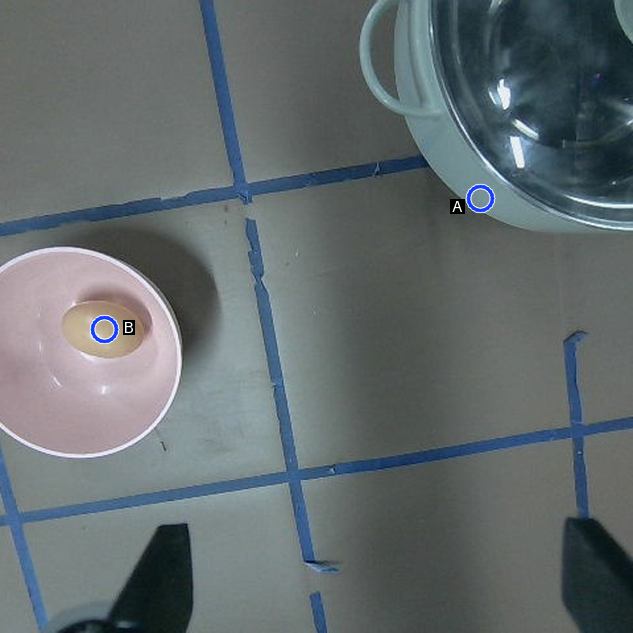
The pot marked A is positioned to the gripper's right.
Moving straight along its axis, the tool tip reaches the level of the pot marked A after 231 millimeters.
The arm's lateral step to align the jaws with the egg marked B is 176 millimeters to the left.
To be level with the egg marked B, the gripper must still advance 295 millimeters.
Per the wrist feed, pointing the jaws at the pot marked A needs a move up.
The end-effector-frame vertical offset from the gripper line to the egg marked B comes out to 19 millimeters up.
